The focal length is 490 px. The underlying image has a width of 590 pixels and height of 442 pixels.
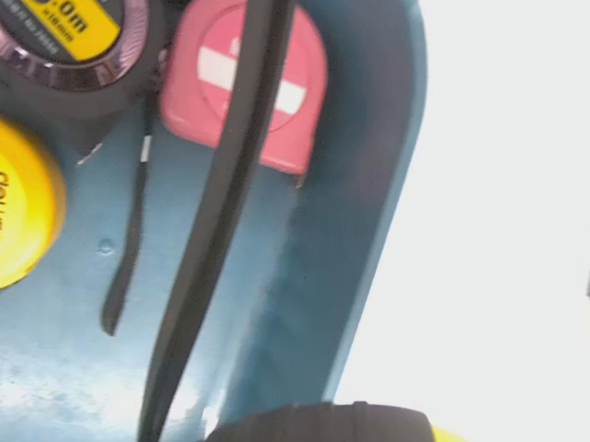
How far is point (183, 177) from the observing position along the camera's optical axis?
21.2 cm

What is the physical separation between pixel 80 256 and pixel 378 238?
4.76 inches

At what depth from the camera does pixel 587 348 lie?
1.063 ft

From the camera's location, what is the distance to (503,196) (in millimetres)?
280

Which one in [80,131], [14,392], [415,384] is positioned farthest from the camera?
[415,384]

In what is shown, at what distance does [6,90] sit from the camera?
0.594 ft

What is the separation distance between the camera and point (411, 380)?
0.909ft

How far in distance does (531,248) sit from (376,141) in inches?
6.31

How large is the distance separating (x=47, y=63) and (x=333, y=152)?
0.110 metres

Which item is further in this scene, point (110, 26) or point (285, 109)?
point (285, 109)

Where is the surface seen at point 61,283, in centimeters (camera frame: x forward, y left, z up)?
(20.2, 9.5, -2.5)

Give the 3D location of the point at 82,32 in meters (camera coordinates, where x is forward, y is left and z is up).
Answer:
(0.153, 0.065, 0.054)

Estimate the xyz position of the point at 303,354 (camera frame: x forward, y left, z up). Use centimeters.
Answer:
(20.0, -0.4, -5.2)

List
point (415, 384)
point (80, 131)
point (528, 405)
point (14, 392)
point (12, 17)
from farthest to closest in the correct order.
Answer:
point (528, 405) > point (415, 384) > point (14, 392) > point (80, 131) > point (12, 17)

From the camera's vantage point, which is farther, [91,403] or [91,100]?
[91,403]

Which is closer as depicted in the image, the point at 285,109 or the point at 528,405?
the point at 285,109

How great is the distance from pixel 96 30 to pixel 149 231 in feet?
0.269

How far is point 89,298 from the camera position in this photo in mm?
207

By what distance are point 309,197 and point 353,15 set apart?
76mm

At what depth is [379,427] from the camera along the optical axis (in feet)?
0.274

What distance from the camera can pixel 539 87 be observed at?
0.277 m

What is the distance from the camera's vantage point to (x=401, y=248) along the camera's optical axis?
261mm

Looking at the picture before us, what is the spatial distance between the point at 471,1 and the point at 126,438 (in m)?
0.261
